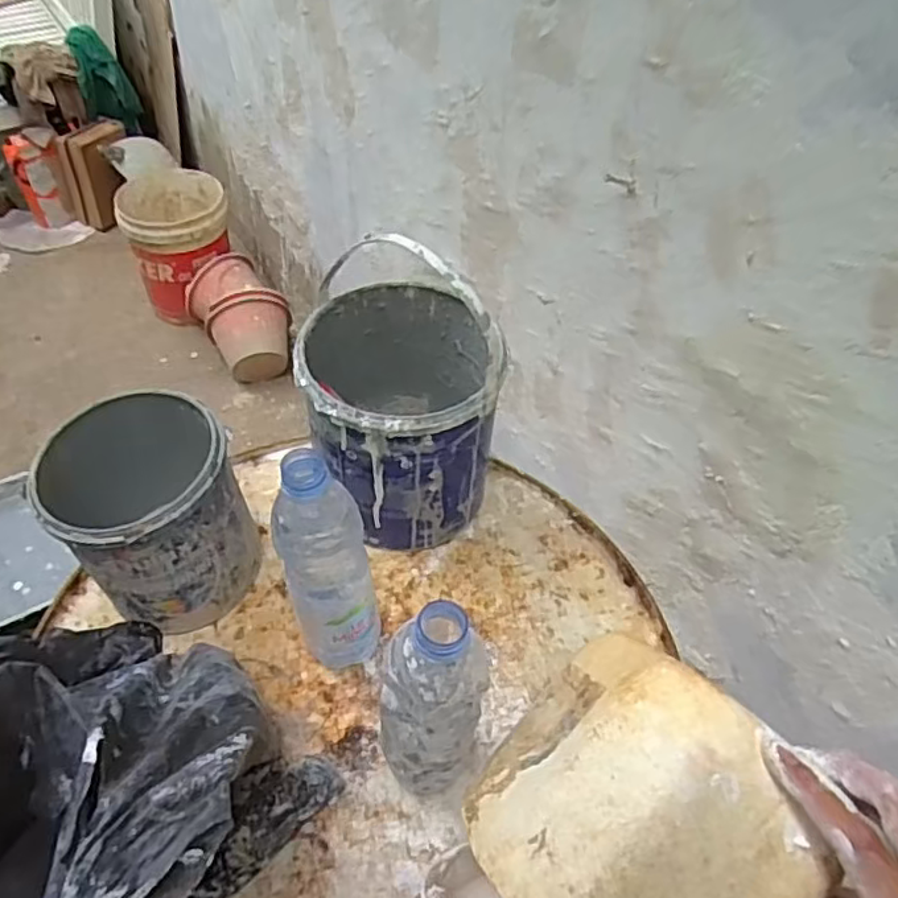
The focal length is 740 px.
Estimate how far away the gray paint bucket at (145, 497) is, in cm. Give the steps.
Opposite edges: (66, 421), (235, 609)
True size ≈ 21.9 cm
Size in pixels = √((235 - 66)² + (609 - 421)²) = 253 px
Depth = focal length × true size / size in pixels = 740 × 21.9 / 253 = 64.1 cm
